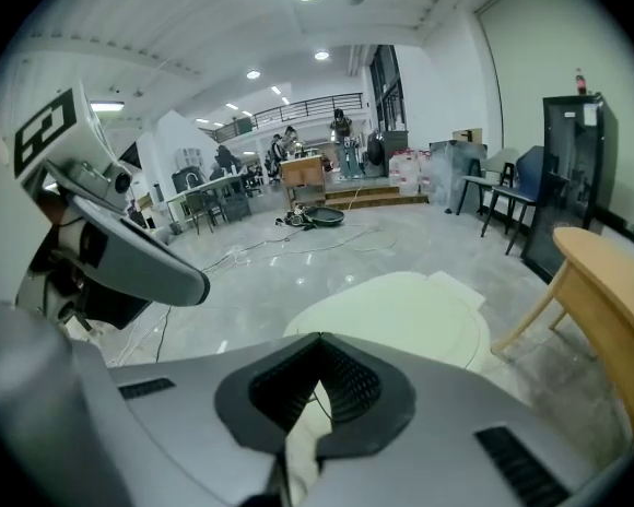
1. Which of the spot at (383, 247) and the spot at (392, 166) is at the front, depth-wise?
The spot at (383, 247)
2. From the camera's point of view, is the spot at (344, 251) more than 9.6 ft away?
No
3. checking depth order, the spot at (395, 132) or the spot at (247, 313) nearer the camera?
The spot at (247, 313)
4. Depth reading at the spot at (376, 178)?
About 8.7 ft
5. How far is the spot at (293, 186) from me, looking through this camera?
About 7.9 ft
